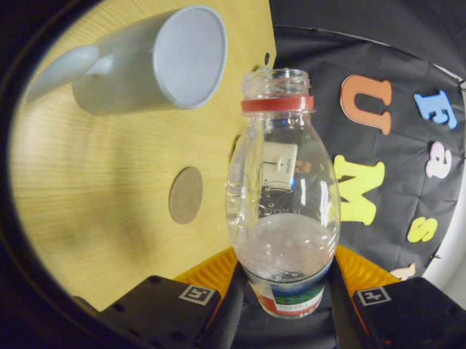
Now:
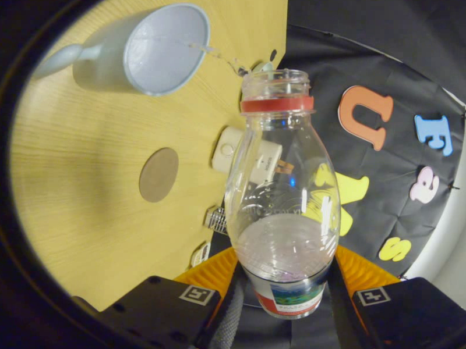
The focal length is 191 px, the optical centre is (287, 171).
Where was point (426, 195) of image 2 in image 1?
[441, 170]
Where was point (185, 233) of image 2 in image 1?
[220, 247]
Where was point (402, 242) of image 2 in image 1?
[427, 221]
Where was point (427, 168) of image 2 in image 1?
[437, 144]
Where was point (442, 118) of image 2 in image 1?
[440, 93]
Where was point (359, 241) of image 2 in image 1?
[385, 227]
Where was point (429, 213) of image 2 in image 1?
[448, 187]
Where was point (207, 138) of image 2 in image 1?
[224, 151]
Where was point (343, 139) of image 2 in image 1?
[351, 129]
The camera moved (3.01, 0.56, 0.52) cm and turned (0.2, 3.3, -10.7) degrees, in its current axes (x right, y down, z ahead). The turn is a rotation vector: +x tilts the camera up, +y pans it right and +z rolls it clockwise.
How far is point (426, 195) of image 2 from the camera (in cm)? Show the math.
Same point in image 1: (441, 170)
Lens distortion: too large to triangulate
Depth by eye ≈ 100.1 cm
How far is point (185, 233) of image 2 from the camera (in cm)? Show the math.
Same point in image 1: (220, 247)
Lens distortion: too large to triangulate
Depth by eye ≈ 45.5 cm
